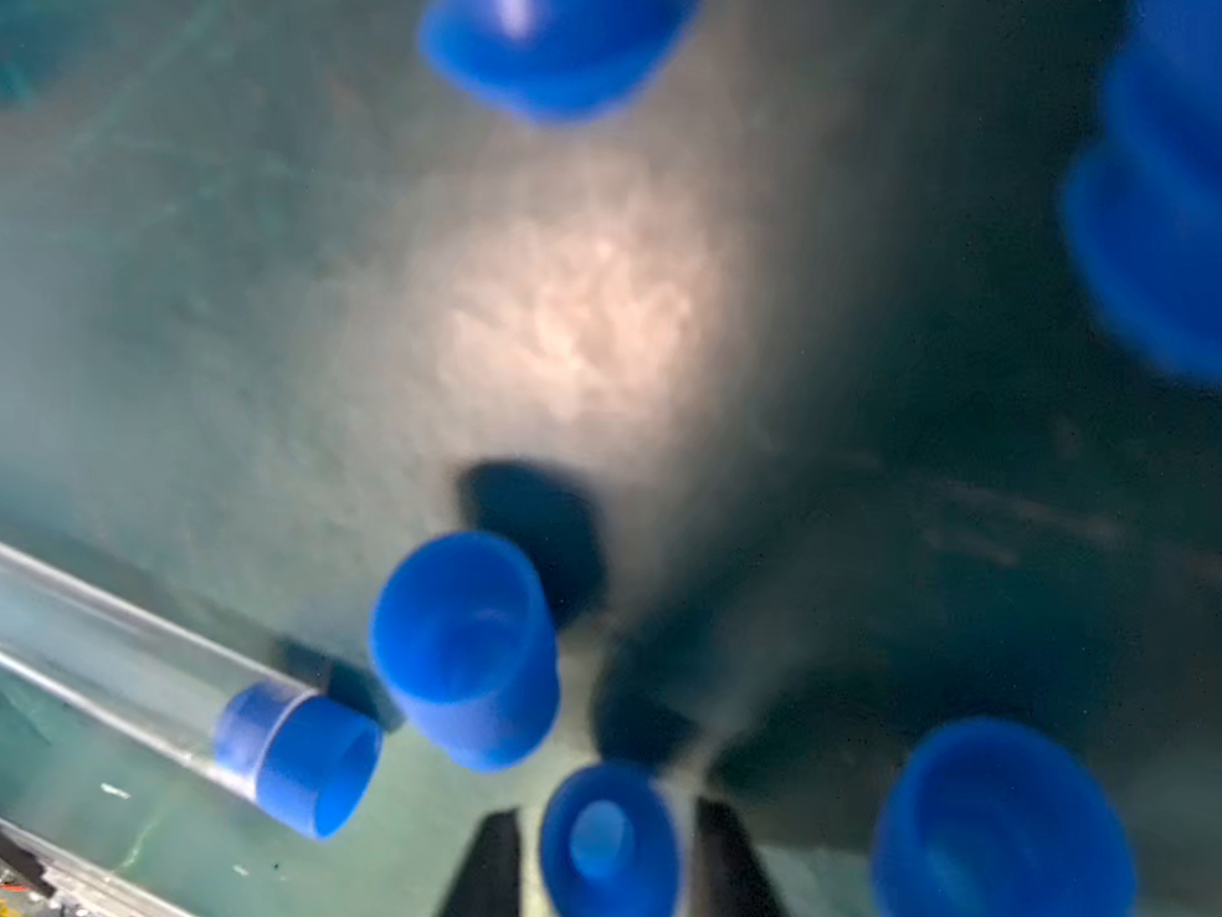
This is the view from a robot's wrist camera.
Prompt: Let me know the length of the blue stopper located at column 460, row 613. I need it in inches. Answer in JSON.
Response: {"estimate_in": 0.8}

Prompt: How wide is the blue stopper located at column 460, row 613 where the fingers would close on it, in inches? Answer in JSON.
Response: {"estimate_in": 0.6}

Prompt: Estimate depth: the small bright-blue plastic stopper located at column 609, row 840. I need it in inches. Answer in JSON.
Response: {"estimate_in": 3.4}

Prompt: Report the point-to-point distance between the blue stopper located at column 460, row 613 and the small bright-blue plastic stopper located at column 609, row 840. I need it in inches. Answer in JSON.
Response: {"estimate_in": 1.3}

